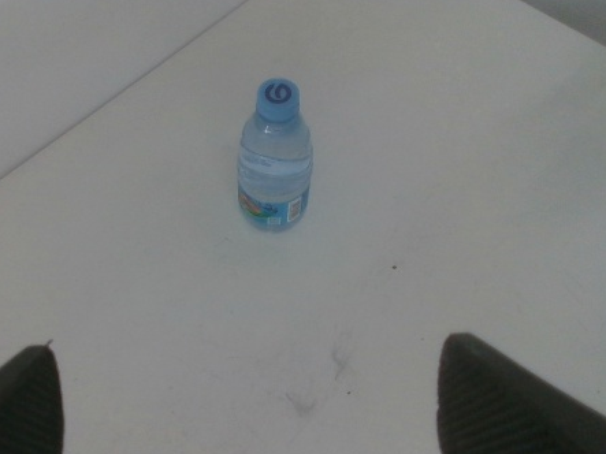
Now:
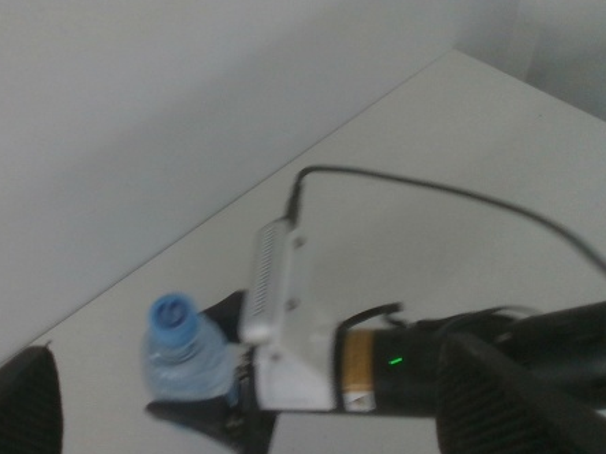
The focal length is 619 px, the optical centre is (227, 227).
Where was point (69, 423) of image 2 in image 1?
out of view
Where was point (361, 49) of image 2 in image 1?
out of view
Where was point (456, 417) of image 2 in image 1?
on the gripper
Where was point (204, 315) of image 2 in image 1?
moved
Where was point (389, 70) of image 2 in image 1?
out of view
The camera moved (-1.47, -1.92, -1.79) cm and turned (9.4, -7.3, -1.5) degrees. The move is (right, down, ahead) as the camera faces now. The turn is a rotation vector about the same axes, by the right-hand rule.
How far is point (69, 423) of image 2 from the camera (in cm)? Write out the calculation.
Match in image 1: out of view, so can't triangulate
Estimated depth ≈ 58.5 cm
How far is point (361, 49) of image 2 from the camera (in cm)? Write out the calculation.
Match in image 1: out of view, so can't triangulate
Estimated depth ≈ 73.0 cm
